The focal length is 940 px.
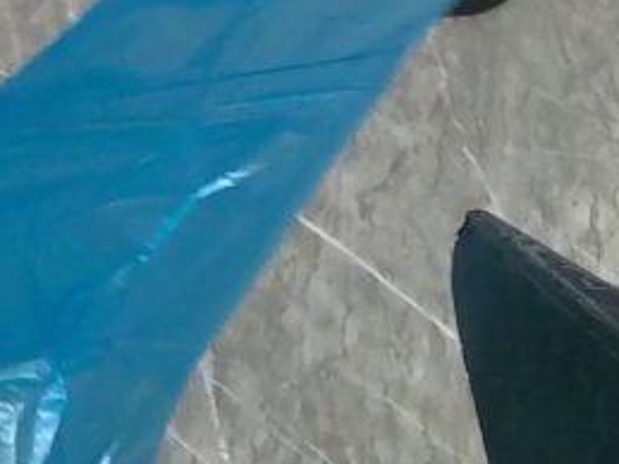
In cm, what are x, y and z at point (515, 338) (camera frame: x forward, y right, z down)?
(12.2, 2.5, 1.3)

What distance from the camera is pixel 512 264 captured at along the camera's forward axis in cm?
12.3

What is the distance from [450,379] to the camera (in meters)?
0.377

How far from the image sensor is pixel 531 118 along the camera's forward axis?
1.495 feet

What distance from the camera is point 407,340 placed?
15.02 inches

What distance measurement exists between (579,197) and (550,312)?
34.3 centimetres

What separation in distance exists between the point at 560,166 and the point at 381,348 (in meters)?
0.133

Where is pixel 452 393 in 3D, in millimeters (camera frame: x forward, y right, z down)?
(375, 54, 61)

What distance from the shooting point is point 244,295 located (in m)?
0.374

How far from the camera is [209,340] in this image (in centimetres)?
36.2

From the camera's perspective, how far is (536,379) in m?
0.114

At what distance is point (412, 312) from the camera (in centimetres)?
38.9

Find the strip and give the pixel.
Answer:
(130, 257)
